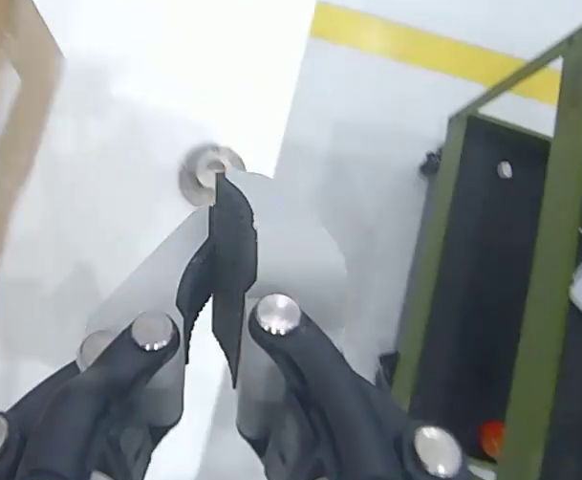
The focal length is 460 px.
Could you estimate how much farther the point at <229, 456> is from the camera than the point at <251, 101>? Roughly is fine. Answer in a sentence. Measured from the camera, the point at <229, 456> sits behind the point at <251, 101> by 53 cm.
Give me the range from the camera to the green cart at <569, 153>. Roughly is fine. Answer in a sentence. The green cart at <569, 153> sits 65 cm from the camera.
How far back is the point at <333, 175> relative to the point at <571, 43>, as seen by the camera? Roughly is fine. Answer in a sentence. The difference in camera distance, the point at <333, 175> minus the point at <571, 43>, is 34 cm.
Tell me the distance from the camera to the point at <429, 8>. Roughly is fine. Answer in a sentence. The scene depth at the point at <429, 8> is 115 cm.
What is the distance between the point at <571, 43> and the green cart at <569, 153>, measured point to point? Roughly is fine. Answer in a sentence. A straight line from the point at <571, 43> to the green cart at <569, 153> would be 19 cm long.
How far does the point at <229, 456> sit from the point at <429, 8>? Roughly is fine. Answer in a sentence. The Euclidean distance from the point at <429, 8> to the point at <229, 456> measures 113 cm.
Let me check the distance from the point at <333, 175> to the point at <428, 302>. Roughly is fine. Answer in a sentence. Between the point at <333, 175> and the point at <428, 302>, the distance is 34 cm.
